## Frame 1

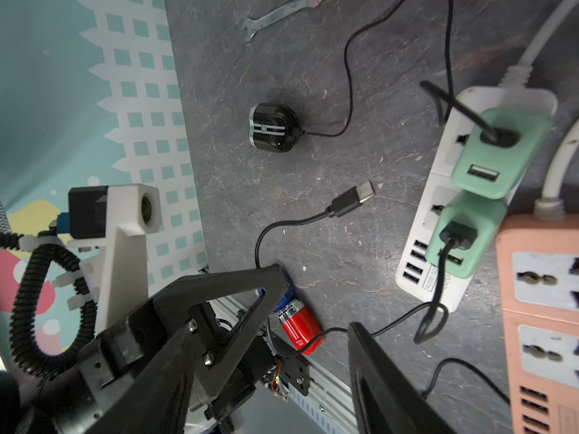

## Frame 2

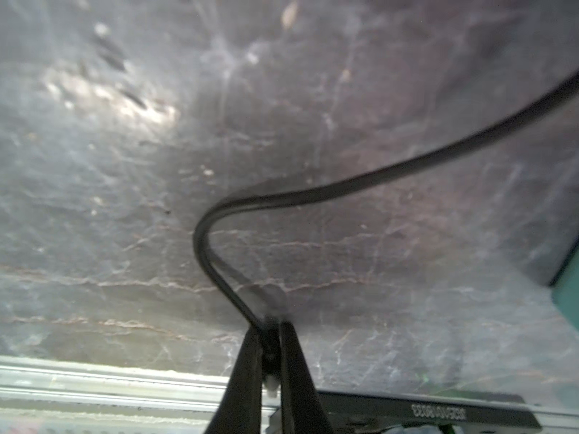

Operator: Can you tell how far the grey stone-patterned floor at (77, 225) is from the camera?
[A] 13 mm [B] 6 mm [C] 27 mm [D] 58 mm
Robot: D
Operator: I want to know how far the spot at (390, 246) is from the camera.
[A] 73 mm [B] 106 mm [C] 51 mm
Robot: A
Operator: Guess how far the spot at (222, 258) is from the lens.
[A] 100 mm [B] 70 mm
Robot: B
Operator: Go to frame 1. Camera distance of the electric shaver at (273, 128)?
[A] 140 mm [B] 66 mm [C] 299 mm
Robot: C
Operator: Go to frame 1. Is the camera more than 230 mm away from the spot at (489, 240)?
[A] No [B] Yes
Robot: A
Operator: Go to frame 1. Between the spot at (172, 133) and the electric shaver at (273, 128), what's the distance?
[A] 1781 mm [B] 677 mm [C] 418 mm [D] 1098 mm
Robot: C
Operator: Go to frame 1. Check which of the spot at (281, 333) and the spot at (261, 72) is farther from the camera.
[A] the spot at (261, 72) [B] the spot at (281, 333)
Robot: B
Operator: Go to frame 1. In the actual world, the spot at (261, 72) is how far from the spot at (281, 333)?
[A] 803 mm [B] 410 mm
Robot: B
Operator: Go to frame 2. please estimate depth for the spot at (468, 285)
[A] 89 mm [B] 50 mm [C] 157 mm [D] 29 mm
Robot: A
